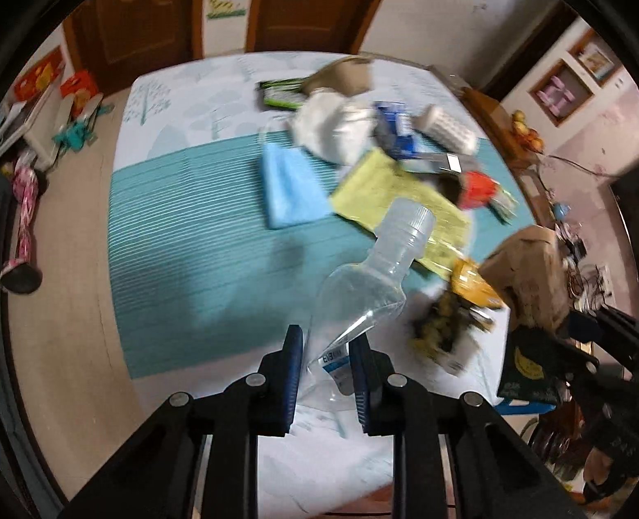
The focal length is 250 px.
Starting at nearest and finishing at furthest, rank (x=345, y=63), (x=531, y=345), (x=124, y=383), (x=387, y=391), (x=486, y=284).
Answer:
(x=387, y=391)
(x=531, y=345)
(x=124, y=383)
(x=345, y=63)
(x=486, y=284)

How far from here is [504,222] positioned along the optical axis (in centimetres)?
31.9

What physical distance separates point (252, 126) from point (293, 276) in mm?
187

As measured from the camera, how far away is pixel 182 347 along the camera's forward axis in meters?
0.174

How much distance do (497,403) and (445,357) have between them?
149 millimetres

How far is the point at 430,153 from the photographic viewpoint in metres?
0.246

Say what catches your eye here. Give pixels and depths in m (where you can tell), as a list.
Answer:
- clear plastic bottle [363,295]
- tabletop [179,246]: 0.199 m

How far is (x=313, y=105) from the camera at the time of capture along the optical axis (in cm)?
23.1

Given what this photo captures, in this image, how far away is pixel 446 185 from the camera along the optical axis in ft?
0.993

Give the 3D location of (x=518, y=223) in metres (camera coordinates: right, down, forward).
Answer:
(0.341, -0.065, 0.332)

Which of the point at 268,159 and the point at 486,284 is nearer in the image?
the point at 268,159

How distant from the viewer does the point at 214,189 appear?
0.738 feet

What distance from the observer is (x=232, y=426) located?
53 millimetres

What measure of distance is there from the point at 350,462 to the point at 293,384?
0.167 meters

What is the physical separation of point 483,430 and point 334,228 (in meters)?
0.211

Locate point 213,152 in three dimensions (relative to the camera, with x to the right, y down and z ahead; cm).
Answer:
(-11.4, -11.7, 23.8)

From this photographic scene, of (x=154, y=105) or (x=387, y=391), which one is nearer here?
(x=387, y=391)

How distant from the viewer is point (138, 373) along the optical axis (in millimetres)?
155
